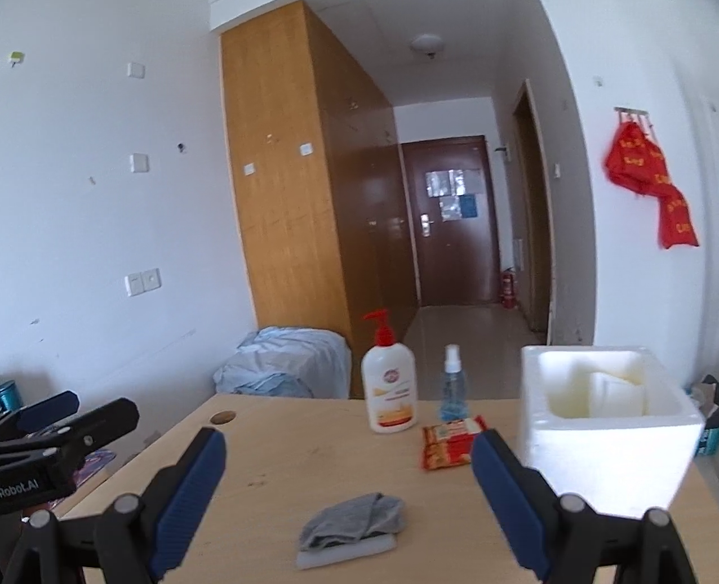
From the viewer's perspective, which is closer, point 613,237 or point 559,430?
point 559,430

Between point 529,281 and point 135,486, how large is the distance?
3.177 metres

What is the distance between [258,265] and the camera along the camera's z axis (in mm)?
1912

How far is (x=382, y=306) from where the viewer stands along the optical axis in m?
2.511

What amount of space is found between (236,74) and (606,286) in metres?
2.278

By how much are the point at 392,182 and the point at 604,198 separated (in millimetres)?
2251

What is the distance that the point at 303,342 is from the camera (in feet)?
5.663

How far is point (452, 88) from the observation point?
3225 millimetres

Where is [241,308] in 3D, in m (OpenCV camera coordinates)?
(-0.663, 0.082, 1.867)

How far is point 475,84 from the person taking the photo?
307.3 centimetres

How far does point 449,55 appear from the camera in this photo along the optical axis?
2430mm

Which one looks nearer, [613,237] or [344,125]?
[613,237]

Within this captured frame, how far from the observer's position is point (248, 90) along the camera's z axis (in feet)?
5.559

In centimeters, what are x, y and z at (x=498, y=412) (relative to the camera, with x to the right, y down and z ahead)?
(23.7, 19.6, 52.3)

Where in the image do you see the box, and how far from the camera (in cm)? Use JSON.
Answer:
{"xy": [607, 450], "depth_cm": 20.0}

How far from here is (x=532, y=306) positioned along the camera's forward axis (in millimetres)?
2811

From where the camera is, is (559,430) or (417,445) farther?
(417,445)

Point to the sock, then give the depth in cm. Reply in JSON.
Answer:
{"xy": [356, 521], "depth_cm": 32.3}

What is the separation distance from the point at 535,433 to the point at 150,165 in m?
1.638
